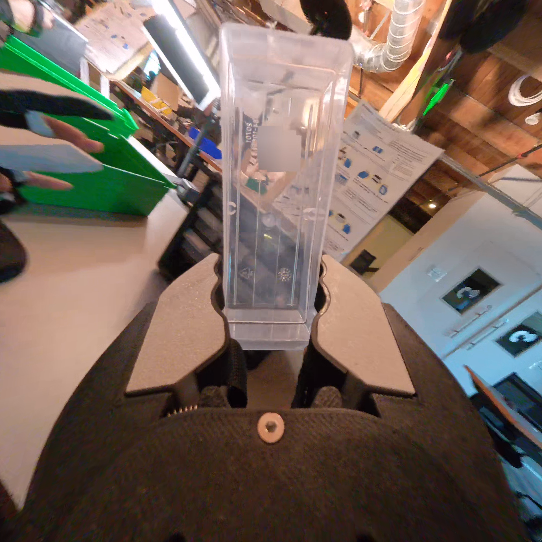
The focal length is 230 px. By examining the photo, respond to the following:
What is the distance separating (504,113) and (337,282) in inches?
188.64

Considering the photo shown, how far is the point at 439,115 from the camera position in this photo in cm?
391.4

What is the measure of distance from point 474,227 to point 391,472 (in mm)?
5314

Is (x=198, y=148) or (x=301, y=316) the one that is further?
(x=198, y=148)

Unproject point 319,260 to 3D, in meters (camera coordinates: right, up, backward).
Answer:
(0.025, 0.005, -0.117)

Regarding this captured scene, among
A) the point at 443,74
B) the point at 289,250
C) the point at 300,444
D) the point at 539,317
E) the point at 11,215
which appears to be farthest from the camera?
the point at 539,317

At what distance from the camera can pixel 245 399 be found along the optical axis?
30.2 centimetres

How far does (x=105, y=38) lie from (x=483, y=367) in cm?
616.8

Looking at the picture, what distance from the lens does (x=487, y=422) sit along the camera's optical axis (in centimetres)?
208.3

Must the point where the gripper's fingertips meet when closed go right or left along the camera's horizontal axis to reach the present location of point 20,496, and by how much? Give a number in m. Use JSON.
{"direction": "left", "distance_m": 0.171}

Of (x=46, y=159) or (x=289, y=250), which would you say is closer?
(x=289, y=250)

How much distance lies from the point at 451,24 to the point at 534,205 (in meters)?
3.562

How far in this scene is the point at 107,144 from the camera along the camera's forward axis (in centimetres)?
55.6

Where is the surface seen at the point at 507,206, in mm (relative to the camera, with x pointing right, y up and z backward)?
(3902, 1070, -3757)

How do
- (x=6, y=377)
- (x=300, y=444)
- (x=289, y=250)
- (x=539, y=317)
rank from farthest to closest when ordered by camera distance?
(x=539, y=317)
(x=6, y=377)
(x=289, y=250)
(x=300, y=444)

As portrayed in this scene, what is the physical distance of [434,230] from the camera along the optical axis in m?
4.575

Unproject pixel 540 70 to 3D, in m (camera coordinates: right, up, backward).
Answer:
(2.484, 1.851, -2.099)

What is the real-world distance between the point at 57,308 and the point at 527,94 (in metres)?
4.316

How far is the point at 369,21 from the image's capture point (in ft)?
10.190

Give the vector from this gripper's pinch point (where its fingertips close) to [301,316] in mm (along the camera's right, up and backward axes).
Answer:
(17, -33, 19)

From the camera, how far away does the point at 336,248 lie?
668 mm

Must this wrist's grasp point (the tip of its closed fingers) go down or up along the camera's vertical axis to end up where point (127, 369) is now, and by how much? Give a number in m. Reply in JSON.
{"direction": "down", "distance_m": 0.037}

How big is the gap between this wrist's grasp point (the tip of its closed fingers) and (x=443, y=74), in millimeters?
4070

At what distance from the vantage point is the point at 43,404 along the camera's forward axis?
196 mm

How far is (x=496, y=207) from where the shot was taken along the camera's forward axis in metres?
3.818

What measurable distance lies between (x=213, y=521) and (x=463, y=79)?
15.608 feet

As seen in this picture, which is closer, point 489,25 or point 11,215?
point 11,215
